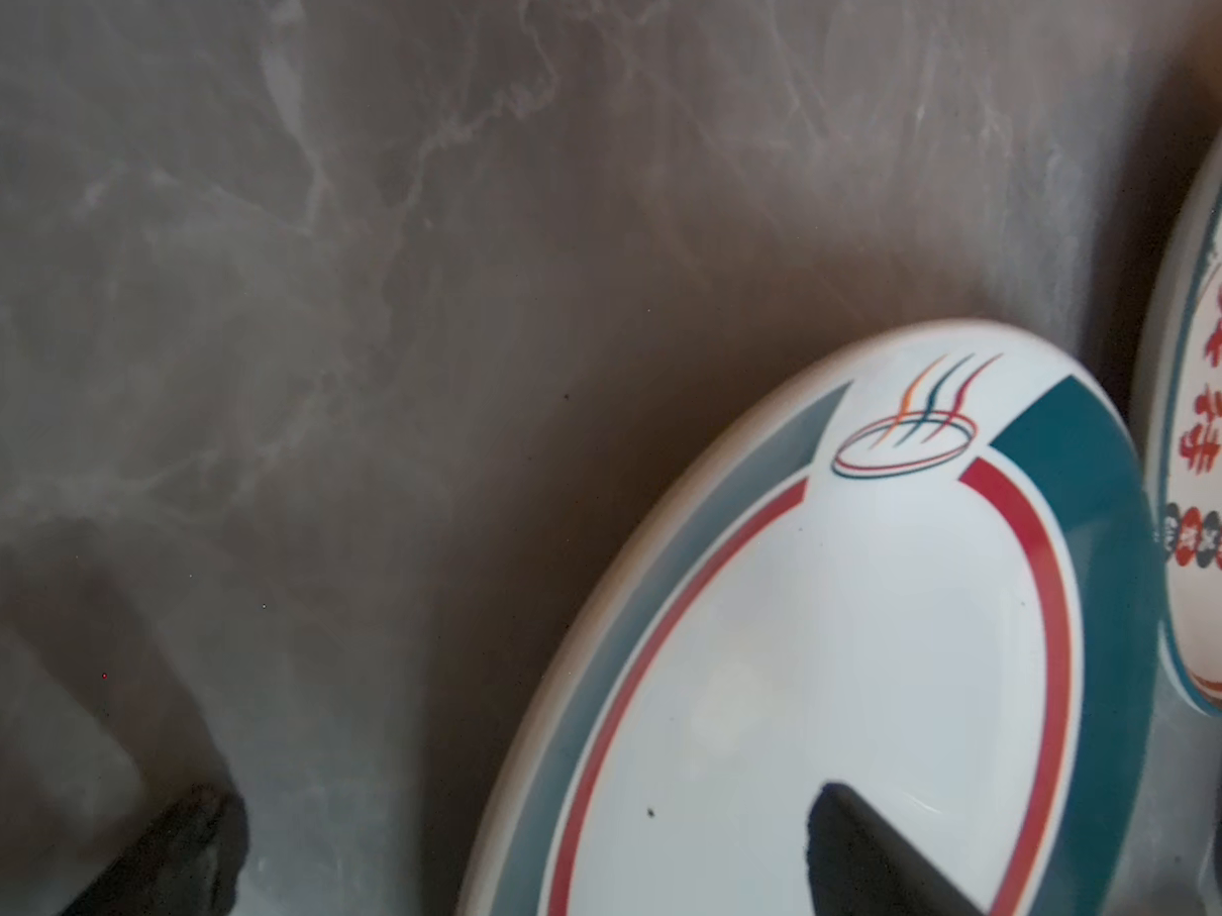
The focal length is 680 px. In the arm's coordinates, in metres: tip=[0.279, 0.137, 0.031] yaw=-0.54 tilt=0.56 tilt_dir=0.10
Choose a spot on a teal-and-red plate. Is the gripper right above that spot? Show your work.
Teal-and-red plate: at (834, 663)
Where the gripper would land: (514, 832)
Gap right in the image ≈ 0.087 m
Gap up in the image ≈ -0.003 m
Image right, in the arm's axes = (cos(yaw), sin(yaw)) = (cos(-0.54), sin(-0.54)) = (0.858, -0.514)
Image up, in the arm's axes = (-sin(yaw), cos(yaw)) = (0.514, 0.858)
Move = gap right * image right + gap up * image up = 0.087 * (0.858, -0.514) + (-0.003) * (0.514, 0.858) = (0.073, -0.047) m
Goal = tip + move = (0.279, 0.137) + (0.073, -0.047) = (0.352, 0.090) m
Length of the move = sqrt(0.073^2 + (-0.047)^2) = 0.087 m
Lined up (within 0.02 m)? 0.087 >= 0.02, so no
